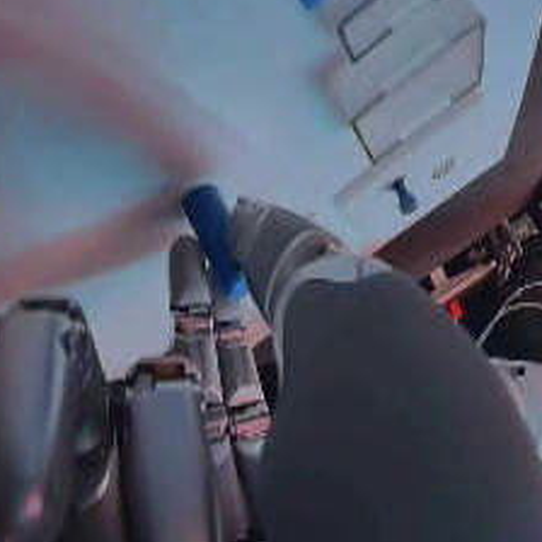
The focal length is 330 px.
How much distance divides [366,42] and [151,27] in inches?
2.84

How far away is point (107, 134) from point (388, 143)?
12.2 cm

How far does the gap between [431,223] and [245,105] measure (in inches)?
12.40

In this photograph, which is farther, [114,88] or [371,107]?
[371,107]

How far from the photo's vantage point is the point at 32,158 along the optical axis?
0.294ft

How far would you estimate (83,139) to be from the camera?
9.8cm

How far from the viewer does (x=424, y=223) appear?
0.354 m

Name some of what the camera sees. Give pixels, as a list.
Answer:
- white board [25,85]

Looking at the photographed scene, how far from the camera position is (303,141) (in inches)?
6.13

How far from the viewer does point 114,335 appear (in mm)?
209

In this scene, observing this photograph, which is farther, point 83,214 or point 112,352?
point 112,352

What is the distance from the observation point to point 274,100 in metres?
0.128

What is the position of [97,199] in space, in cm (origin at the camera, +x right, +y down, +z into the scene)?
(-6.7, -2.4, 11.9)

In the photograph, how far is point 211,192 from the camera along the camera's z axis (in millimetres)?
133

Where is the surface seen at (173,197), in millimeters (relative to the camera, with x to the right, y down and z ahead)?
(-44, -27, 143)

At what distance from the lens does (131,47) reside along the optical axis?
0.282 ft

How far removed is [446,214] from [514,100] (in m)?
0.175
